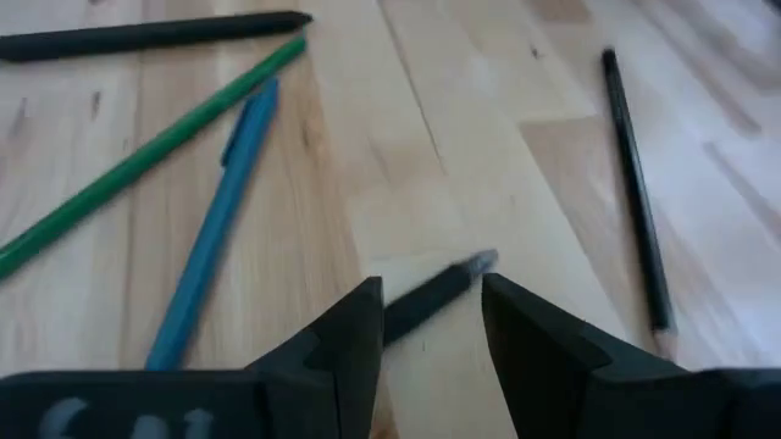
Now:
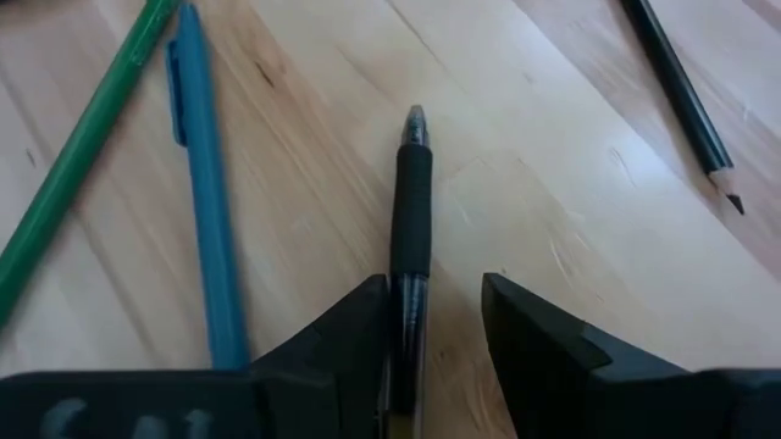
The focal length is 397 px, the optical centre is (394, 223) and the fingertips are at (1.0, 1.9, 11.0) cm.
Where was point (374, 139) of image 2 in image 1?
[362, 205]
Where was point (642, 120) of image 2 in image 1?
[604, 263]
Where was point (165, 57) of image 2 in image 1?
[242, 107]
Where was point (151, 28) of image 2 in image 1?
[246, 86]
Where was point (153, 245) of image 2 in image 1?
[168, 232]
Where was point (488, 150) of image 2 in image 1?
[455, 241]
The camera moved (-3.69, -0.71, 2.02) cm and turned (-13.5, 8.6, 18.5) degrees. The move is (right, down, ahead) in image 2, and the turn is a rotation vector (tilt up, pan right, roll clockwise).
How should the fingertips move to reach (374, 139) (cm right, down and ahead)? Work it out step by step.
Match in image 1: (362, 205)
Lens distortion: small
Corrected for the turn = (362, 205) rotated by (13.5, -8.6, -18.5) degrees = (279, 130)
Disparity in x = 279 - 374 = -95 px
Pixels from centre = 279 - 394 = -115 px
Depth = (focal length * move right - pixels from centre * move ahead) / disparity = (397 * (-3.69) - (-115) * 2.02) / (-95) = (-1464.93 - (-232.3)) / (-95) = -1232.63 / (-95) = 13.0 cm
Right of the camera = (x - centre x) * depth / focal length = (374 - 394) * 13.0 / 397 = -0.7 cm
Down from the camera = (y - centre y) * depth / focal length = (139 - 223) * 13.0 / 397 = -2.8 cm
From the fingertips = (right, down, depth) - fingertips = (-0.7, -2.8, 13.0) - (1.0, 1.9, 11.0) = (-1.7, -4.7, 2.0) cm
Between the fingers? no
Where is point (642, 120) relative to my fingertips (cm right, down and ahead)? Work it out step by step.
Match in image 1: (604, 263)
Lens distortion: small
Corrected for the turn = (604, 263) rotated by (13.5, -8.6, -18.5) degrees = (524, 114)
Disparity in x = 524 - 642 = -118 px
Pixels from centre = 524 - 394 = 130 px
Depth = (focal length * move right - pixels from centre * move ahead) / disparity = (397 * (-3.69) - 130 * 2.02) / (-118) = (-1464.93 - 262.6) / (-118) = -1727.53 / (-118) = 14.6 cm
Right of the camera = (x - centre x) * depth / focal length = (642 - 394) * 14.6 / 397 = 9.1 cm
Down from the camera = (y - centre y) * depth / focal length = (120 - 223) * 14.6 / 397 = -3.8 cm
From the fingertips = (right, down, depth) - fingertips = (9.1, -3.8, 14.6) - (1.0, 1.9, 11.0) = (8.1, -5.7, 3.6) cm
Between the fingers? no
